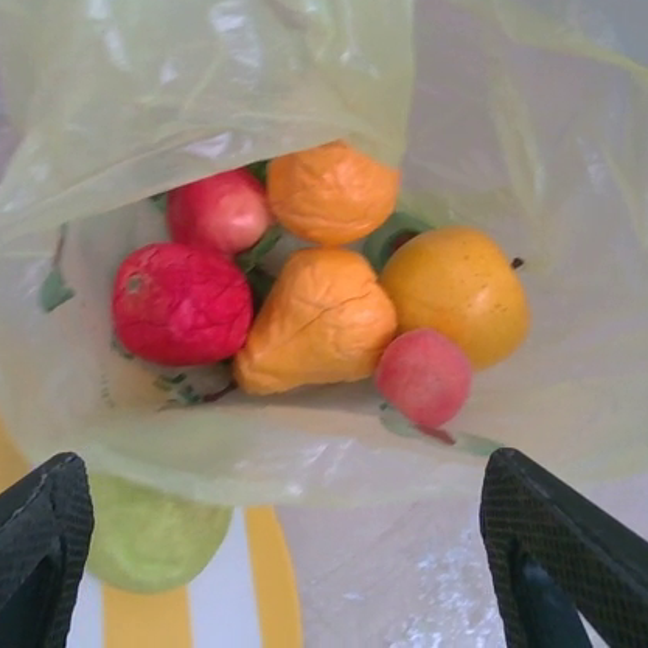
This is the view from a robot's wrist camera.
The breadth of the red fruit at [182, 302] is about six centimetres.
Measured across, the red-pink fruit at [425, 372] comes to four centimetres.
